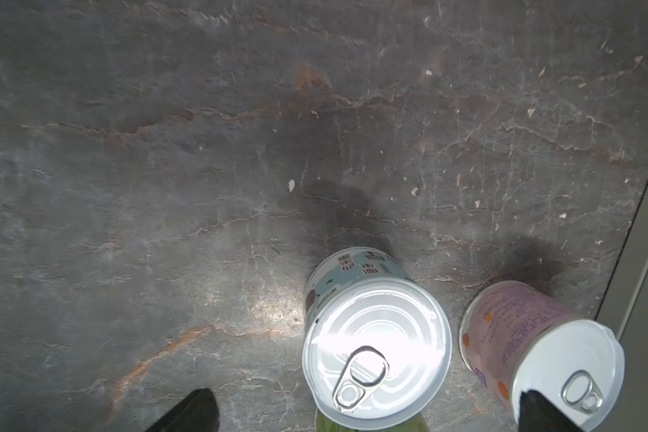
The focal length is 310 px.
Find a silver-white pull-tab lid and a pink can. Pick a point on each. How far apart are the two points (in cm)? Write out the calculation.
Silver-white pull-tab lid: at (364, 374), depth ~ 15.2 cm
Pink can: at (528, 345), depth ~ 16.9 cm
Offset in the image plane ~ 9.1 cm
Depth offset = 16.9 - 15.2 = 1.7 cm
Distance = sqrt(offset in the image plane**2 + depth offset**2) = sqrt(9.1**2 + 1.7**2) = 9.3 cm
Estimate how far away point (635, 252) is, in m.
0.233
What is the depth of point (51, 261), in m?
0.170
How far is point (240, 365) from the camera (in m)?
0.200
